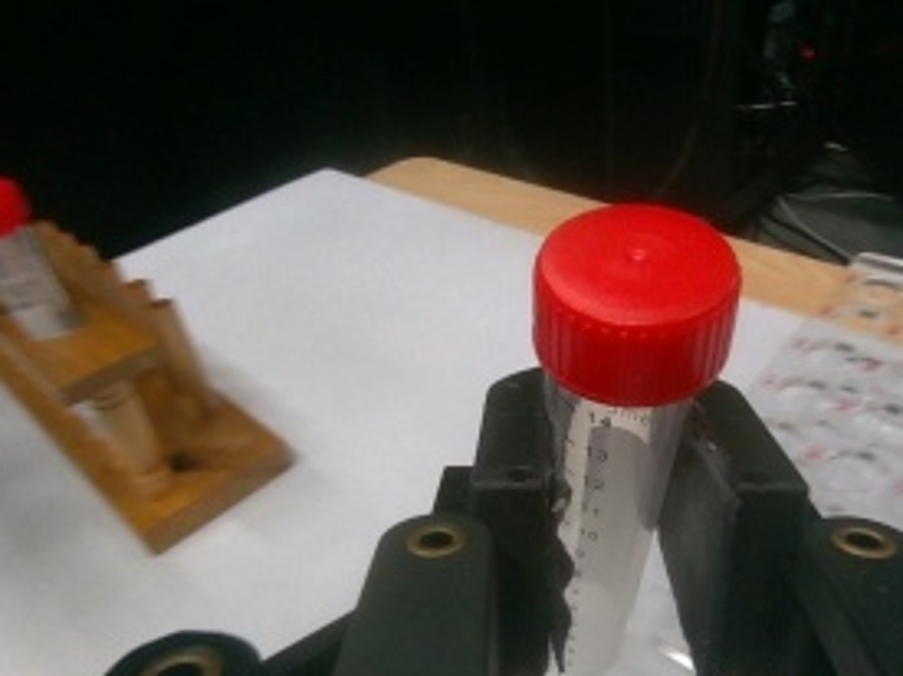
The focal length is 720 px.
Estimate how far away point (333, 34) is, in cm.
127.0
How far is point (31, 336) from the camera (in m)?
0.259
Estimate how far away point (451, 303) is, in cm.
41.6
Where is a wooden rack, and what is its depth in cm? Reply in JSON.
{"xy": [172, 451], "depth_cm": 30.9}
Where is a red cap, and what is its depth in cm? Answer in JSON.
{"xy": [638, 274], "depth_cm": 5.9}
